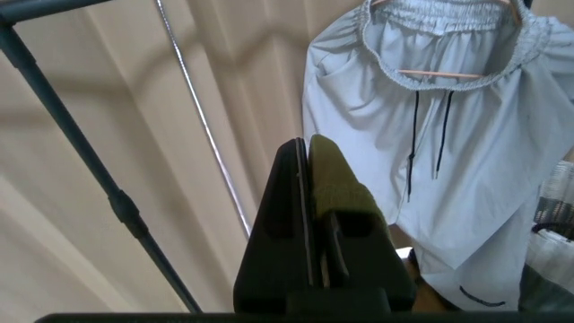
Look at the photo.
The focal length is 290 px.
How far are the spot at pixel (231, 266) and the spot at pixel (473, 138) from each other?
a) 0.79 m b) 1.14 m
a)

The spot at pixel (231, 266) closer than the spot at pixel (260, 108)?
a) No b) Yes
a)

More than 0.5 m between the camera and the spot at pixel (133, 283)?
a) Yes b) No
a)

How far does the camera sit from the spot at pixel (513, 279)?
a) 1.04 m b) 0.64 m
b)

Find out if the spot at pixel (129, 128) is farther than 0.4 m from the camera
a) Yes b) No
a)

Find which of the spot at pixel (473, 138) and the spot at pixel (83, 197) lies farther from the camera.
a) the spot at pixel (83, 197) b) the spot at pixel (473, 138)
a)

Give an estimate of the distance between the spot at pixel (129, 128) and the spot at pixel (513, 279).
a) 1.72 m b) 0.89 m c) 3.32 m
b)

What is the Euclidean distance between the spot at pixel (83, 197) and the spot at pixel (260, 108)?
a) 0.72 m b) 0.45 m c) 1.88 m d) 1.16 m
b)

